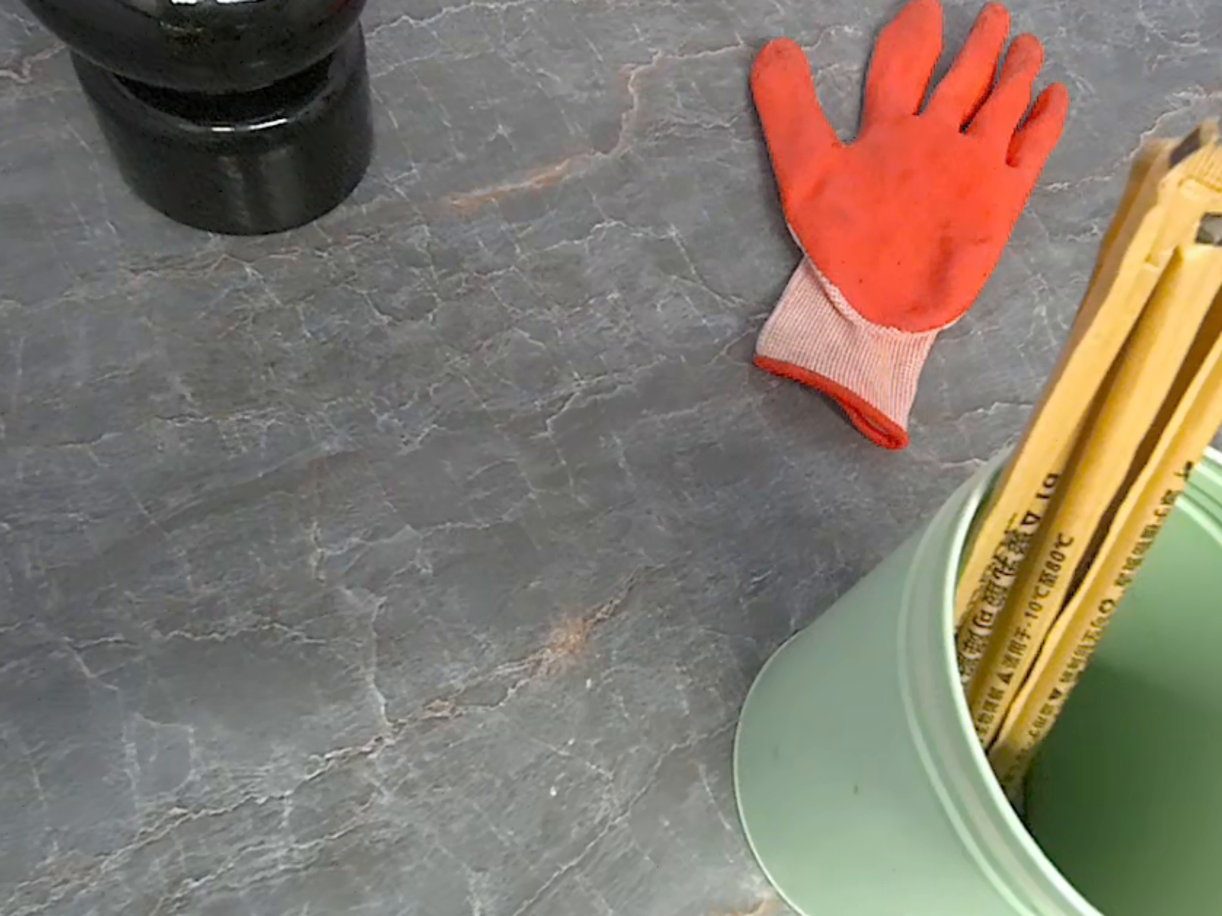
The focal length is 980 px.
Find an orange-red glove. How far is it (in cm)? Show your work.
Location: (909, 200)
Edge pixels: (765, 139), (999, 254)
Size in the image = √((999 - 765)² + (254 - 139)²) = 261 px
Physical size ≈ 11.0 cm
Depth = focal length · physical size / size in the image = 980 · 11.0 / 261 = 41.3 cm
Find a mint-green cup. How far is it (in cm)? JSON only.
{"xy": [1200, 830], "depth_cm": 24.3}
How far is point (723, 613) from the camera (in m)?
0.348
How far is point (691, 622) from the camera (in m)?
0.344
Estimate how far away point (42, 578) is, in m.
0.299
